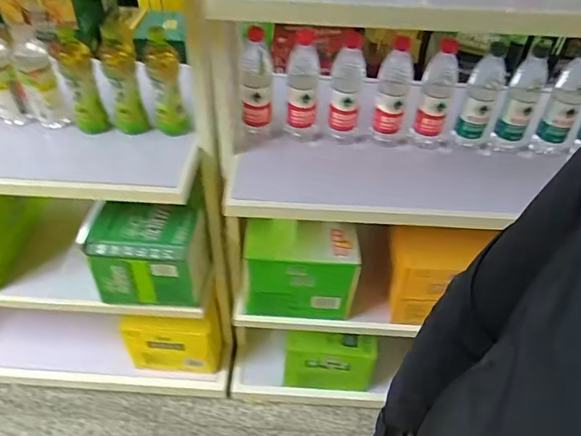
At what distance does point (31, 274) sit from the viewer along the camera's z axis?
1.22 metres

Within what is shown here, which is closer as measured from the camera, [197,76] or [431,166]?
[197,76]

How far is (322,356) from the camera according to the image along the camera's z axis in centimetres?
135.1

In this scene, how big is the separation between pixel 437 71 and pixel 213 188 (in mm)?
525

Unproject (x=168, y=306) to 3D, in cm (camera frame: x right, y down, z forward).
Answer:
(-28.9, 21.0, 118.1)

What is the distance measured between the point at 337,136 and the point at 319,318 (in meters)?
0.43

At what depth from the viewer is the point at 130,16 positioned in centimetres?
201.0

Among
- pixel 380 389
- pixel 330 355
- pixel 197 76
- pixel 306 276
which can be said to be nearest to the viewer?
pixel 197 76

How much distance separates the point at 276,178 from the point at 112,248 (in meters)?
0.39

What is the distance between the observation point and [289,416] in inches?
58.23

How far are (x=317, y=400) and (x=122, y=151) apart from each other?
0.91 meters

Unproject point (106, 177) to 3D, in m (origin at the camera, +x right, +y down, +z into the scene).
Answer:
(-0.430, -0.095, 1.169)

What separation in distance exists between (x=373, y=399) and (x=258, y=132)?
0.90 metres

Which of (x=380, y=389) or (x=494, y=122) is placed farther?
(x=380, y=389)

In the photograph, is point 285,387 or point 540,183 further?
point 285,387

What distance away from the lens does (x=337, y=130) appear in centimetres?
105.7

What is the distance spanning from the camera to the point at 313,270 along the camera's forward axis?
3.528 feet

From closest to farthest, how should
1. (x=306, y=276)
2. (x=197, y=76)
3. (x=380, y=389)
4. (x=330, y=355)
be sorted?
1. (x=197, y=76)
2. (x=306, y=276)
3. (x=330, y=355)
4. (x=380, y=389)

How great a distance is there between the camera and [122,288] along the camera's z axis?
1117 millimetres

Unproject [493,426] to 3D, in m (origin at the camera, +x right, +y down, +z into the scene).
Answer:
(0.093, 0.096, 0.226)

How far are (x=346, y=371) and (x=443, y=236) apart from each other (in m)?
0.55

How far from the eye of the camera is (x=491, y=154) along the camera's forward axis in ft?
3.58

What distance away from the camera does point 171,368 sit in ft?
4.79
